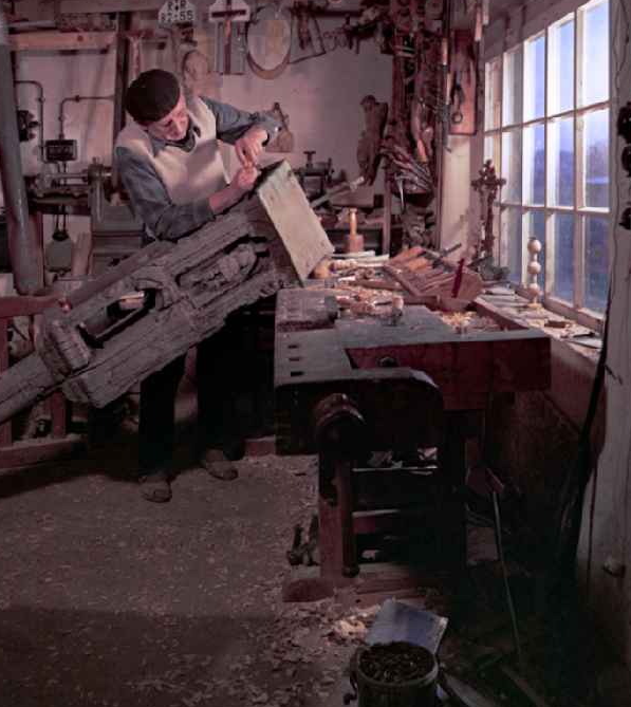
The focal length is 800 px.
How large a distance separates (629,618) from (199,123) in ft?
10.9

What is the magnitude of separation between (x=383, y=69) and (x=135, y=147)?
4157 mm

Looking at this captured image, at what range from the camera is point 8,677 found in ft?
8.83

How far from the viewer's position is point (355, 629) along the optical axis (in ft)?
9.43

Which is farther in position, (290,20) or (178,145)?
(290,20)

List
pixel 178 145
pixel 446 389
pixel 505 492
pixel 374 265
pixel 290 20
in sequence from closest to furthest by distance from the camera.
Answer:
pixel 446 389 → pixel 505 492 → pixel 178 145 → pixel 374 265 → pixel 290 20

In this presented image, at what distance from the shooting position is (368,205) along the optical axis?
7137 mm

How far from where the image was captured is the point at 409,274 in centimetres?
456

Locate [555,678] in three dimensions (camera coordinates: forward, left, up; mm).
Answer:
(2466, -726, -982)

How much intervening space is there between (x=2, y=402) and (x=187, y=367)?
2503 mm

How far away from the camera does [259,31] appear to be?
751 cm

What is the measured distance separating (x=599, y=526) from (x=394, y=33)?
5.25 meters

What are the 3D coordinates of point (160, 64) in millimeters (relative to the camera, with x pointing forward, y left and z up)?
(7873, 1559, 2894)

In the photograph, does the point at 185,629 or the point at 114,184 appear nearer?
the point at 185,629

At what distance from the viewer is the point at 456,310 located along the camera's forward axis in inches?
154

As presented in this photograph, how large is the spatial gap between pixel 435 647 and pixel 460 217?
3.65 meters

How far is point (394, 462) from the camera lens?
174 inches

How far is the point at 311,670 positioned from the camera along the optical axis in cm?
267

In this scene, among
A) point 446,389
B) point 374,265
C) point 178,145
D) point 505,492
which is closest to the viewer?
point 446,389

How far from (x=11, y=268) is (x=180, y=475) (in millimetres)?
4326

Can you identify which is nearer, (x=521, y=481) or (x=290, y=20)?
(x=521, y=481)

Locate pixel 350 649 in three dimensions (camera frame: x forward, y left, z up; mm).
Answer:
(2782, -119, -1006)

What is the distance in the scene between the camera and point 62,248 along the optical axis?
26.2 ft
